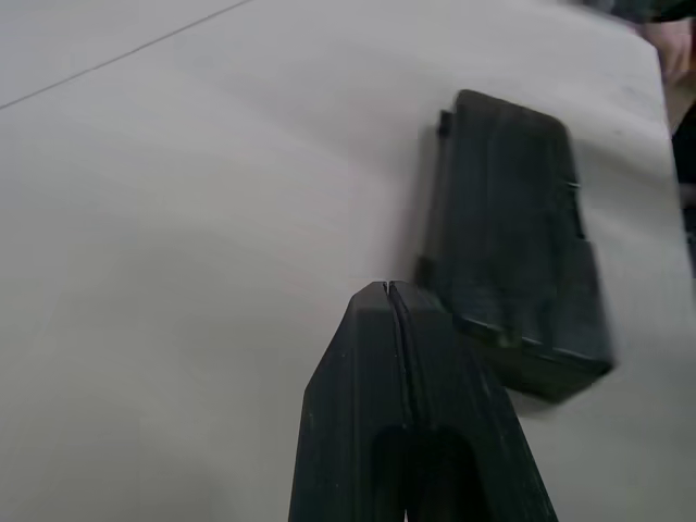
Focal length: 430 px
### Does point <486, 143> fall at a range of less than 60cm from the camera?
Yep.

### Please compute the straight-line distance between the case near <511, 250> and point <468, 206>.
~3cm.

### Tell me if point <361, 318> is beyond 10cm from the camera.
Nope.

